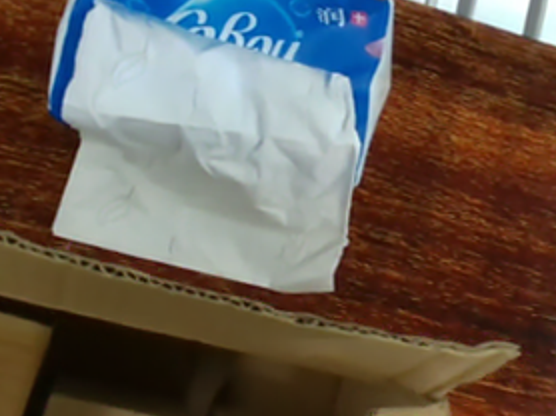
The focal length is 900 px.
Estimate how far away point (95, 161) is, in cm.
43.0
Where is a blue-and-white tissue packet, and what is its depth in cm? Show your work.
Location: (221, 69)
Endpoints: (54, 62), (366, 149)
Size in pixels = sqrt((366 - 54)^2 + (149 - 62)^2) = 324 px
True size ≈ 14.1 cm
Depth = focal length * true size / size in pixels = 900 * 14.1 / 324 = 39.2 cm
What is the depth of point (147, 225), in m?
0.437
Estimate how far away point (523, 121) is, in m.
0.491
